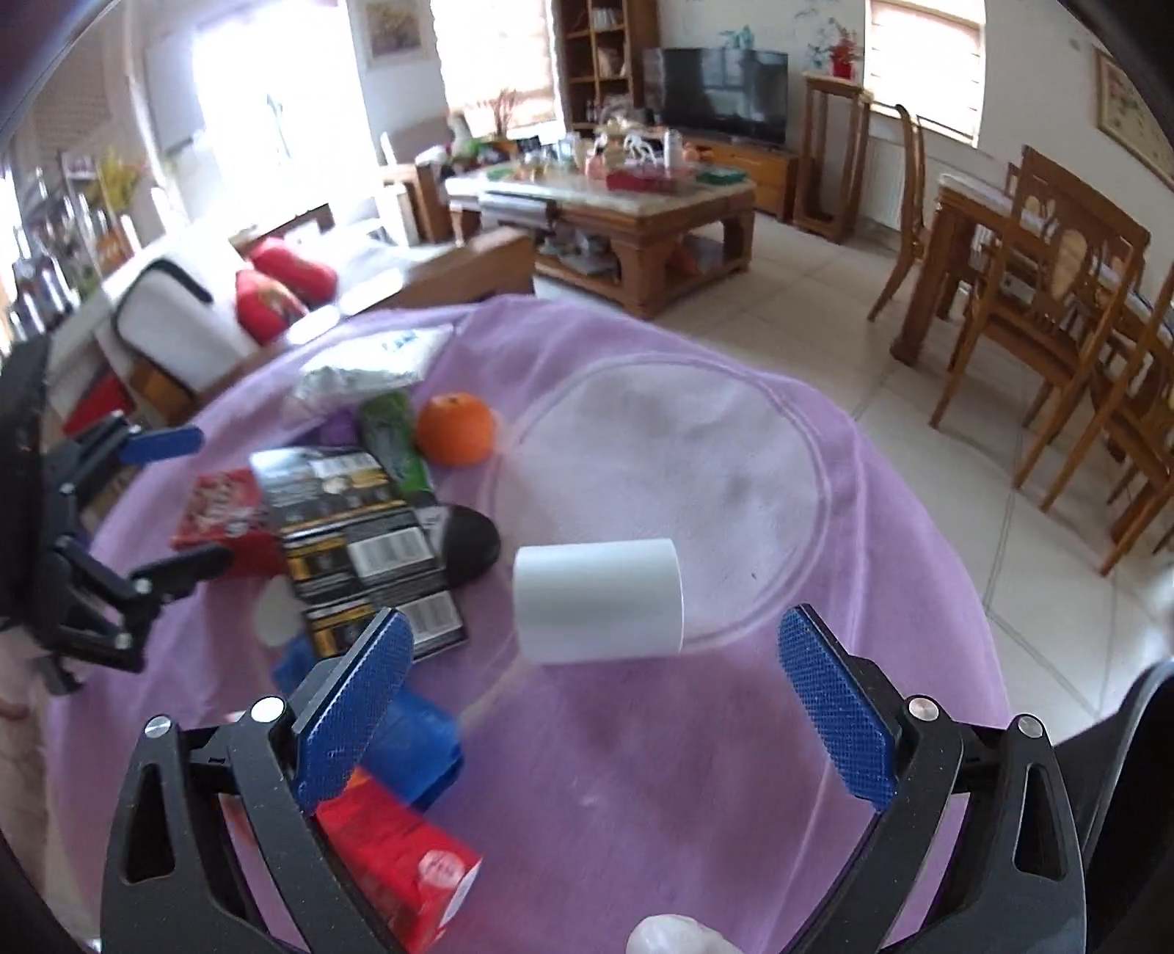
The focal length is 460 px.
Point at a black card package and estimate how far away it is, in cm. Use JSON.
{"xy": [353, 544], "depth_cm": 15.7}
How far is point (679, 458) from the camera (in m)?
0.204
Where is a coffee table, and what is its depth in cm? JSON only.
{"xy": [610, 206], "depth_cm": 134.5}
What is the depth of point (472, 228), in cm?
212.9
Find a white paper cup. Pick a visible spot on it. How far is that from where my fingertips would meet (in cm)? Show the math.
Where the fingertips would meet: pixel (591, 617), depth ≈ 12.9 cm
White paper cup: pixel (599, 599), depth ≈ 13.2 cm
Ahead = object depth - fingertip depth = 13.2 - 12.9 = 0.3 cm
Right of the fingertips ≈ 0.2 cm
Down from the fingertips ≈ -0.5 cm
Straight-line distance = sqrt(ahead^2 + right^2 + down^2) = sqrt(0.3^2 + 0.2^2 + (-0.5)^2) = 0.6 cm
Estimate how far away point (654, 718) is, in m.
0.138
